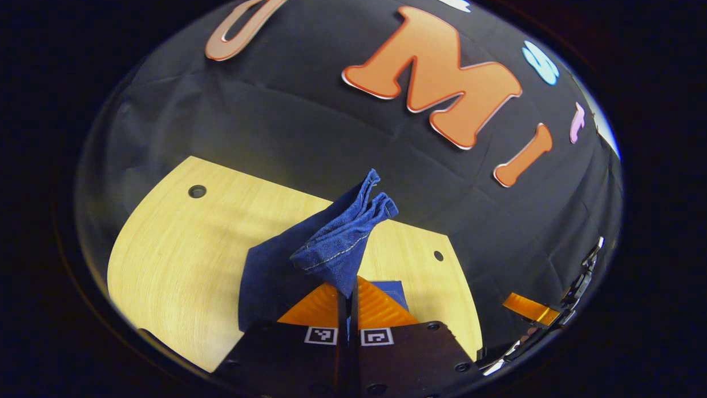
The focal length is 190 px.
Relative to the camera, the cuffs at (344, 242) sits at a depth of 12.1 centimetres.
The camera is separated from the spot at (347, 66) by 27.4 centimetres.
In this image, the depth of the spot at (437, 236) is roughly 77.2 centimetres.
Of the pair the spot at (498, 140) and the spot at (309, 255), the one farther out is the spot at (498, 140).
